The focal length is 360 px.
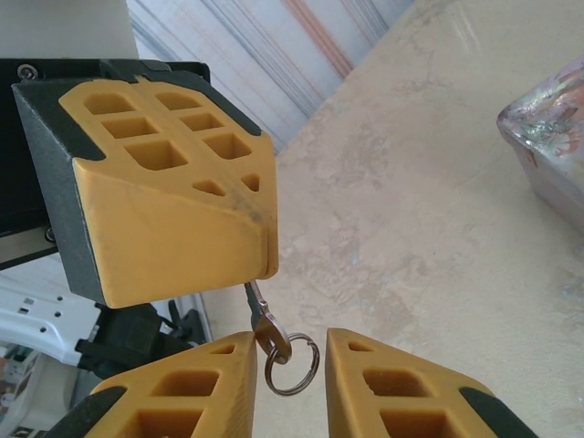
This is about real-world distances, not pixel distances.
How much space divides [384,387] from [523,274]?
0.26 meters

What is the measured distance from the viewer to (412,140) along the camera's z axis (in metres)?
0.44

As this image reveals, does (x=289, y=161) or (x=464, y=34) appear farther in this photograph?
(x=289, y=161)

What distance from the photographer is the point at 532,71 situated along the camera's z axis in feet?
1.23

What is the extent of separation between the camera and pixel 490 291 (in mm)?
282

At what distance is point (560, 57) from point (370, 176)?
22.5cm

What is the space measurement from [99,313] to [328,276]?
0.26 metres

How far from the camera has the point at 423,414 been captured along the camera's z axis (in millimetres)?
60

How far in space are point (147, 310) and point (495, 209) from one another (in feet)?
1.27

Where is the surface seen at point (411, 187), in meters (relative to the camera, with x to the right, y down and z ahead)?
(0.136, -0.033, 0.400)

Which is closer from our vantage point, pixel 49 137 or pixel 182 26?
pixel 49 137

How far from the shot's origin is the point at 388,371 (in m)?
0.07

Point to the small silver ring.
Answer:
(292, 366)

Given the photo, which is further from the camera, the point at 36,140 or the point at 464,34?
the point at 464,34

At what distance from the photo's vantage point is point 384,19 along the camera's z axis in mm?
709

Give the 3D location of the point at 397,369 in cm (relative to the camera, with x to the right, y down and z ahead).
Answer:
(2.2, 3.1, 7.2)

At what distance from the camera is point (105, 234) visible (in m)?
0.07

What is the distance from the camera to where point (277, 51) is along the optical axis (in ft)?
2.17
